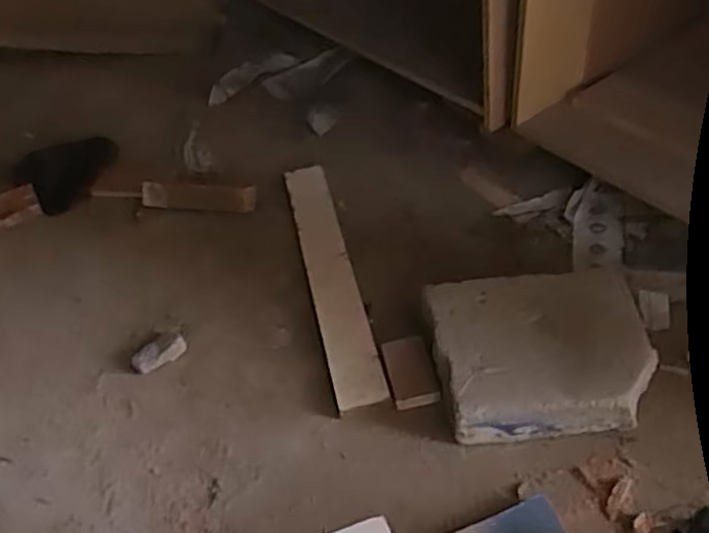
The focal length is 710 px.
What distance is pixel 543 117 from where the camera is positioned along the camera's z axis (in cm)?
118.3

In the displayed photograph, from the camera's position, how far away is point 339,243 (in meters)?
1.067

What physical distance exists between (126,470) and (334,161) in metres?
0.659

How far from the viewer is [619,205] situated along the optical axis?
1.083 m

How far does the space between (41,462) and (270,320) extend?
13.44 inches

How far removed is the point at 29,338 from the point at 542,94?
93.5 cm

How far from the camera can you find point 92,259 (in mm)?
1157

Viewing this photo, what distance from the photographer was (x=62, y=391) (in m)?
0.959

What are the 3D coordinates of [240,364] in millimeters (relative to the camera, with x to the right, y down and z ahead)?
(-154, 133, 960)

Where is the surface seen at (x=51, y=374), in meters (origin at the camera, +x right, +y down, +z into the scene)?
(-0.428, 0.152, 1.000)

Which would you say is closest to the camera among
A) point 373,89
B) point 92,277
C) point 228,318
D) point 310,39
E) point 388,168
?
point 228,318

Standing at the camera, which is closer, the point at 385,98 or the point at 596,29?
the point at 596,29

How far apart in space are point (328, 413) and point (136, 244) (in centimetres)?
48.4

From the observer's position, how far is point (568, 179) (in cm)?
112.7

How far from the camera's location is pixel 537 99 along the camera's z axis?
1.260 meters

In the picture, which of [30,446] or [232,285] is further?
[232,285]

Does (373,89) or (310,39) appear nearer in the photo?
(373,89)

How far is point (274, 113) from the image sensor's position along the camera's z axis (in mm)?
1426

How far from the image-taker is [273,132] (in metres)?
1.388

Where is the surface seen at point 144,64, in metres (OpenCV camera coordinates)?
(-0.482, -0.464, 1.622)

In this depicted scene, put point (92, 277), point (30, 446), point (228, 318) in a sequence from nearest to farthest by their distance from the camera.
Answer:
1. point (30, 446)
2. point (228, 318)
3. point (92, 277)

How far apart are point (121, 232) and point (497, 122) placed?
2.215ft

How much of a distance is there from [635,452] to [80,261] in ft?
2.863
